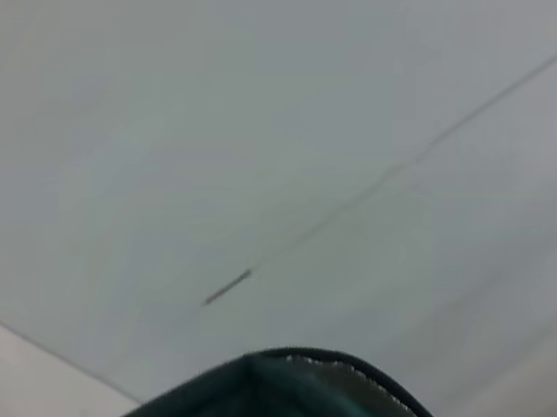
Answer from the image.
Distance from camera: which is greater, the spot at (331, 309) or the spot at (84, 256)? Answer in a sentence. The more distant is the spot at (331, 309).
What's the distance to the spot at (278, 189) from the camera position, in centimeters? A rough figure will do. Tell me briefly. Around 58 centimeters.
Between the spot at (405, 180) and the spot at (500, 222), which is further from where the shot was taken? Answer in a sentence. The spot at (500, 222) is further away.
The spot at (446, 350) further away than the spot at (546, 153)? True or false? true
